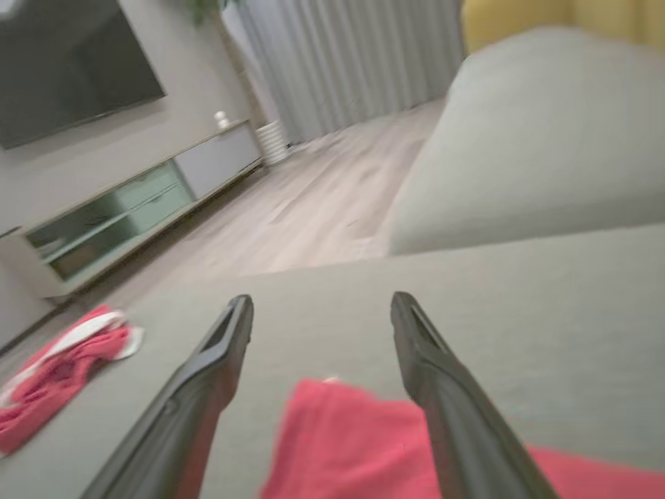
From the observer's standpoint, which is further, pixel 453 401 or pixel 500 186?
pixel 500 186

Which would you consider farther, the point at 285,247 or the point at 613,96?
the point at 285,247

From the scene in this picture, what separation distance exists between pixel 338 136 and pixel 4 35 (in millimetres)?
2511

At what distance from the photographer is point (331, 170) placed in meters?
2.393

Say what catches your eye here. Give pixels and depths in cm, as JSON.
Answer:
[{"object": "dark screen", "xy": [38, 62], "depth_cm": 184.3}, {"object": "low cabinet", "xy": [128, 215], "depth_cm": 198.7}]

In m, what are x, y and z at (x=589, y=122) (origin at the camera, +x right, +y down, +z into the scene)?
(0.385, -0.190, 0.533)

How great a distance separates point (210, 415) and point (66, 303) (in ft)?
7.850

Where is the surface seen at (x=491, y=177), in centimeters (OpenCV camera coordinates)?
(22.9, -10.3, 51.2)

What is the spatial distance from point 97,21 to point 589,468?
302.7 cm

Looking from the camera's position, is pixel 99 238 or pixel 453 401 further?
pixel 99 238

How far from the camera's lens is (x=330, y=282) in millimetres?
372

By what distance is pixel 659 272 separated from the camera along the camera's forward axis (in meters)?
0.229

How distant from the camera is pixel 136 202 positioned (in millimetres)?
2038

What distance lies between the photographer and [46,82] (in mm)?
1868

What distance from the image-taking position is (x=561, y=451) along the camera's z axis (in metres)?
0.149

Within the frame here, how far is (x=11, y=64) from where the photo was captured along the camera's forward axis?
1.728 m

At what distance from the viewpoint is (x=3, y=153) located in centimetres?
171.8

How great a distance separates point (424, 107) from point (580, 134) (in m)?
2.885
